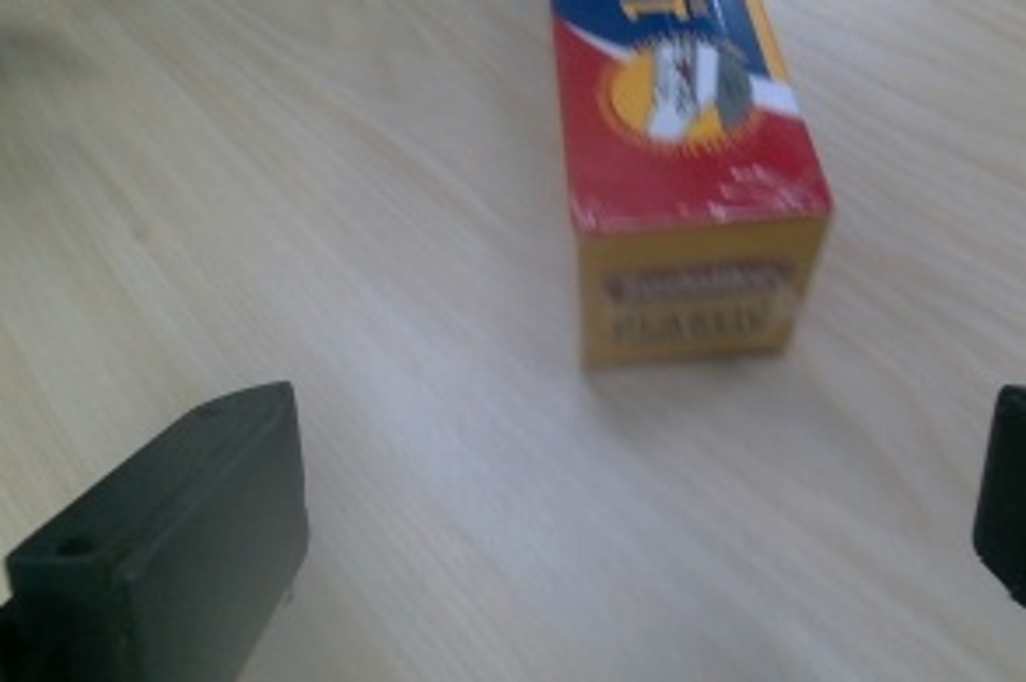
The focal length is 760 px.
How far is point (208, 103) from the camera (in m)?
0.246
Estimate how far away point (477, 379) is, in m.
0.188
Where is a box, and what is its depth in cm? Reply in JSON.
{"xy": [702, 204], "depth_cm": 14.8}
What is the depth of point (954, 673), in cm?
14.9
